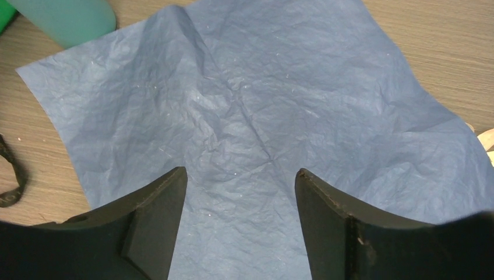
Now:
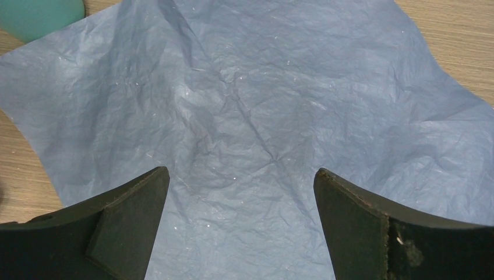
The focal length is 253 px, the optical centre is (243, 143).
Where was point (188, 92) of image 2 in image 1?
[199, 96]
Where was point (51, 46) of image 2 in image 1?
[86, 52]
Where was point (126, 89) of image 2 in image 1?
[145, 91]
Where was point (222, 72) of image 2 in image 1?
[230, 81]
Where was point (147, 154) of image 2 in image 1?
[160, 148]
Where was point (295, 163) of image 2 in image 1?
[290, 163]
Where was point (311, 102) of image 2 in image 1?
[306, 111]
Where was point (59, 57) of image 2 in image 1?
[91, 61]
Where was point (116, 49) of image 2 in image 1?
[140, 57]
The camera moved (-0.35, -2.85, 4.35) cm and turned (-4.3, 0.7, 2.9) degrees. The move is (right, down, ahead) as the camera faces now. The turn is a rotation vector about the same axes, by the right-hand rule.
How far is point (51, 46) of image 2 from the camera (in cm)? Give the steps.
Same point in image 1: (86, 52)
Lens distortion: small
With the camera's turn undone = (86, 52) rotated by (4.3, -0.7, -2.9) degrees = (72, 38)
Parallax in x = 72 - 51 = 21 px
Pixels from centre = 72 - 243 = -171 px
Depth = (focal length * move right - pixels from centre * move ahead) / parallax = (253 * (-0.35) - (-171) * 4.35) / 21 = (-88.55 - (-743.85)) / 21 = 655.3 / 21 = 31.2 cm
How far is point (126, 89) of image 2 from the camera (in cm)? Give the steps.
Same point in image 1: (145, 91)
Lens distortion: small
With the camera's turn undone = (145, 91) rotated by (4.3, -0.7, -2.9) degrees = (137, 76)
Parallax in y = 76 - 89 = -13 px
Pixels from centre = 76 - 143 = -67 px
Depth = (focal length * move down - pixels from centre * move ahead) / parallax = (253 * (-2.85) - (-67) * 4.35) / (-13) = (-721.05 - (-291.45)) / (-13) = -429.6 / (-13) = 33.0 cm
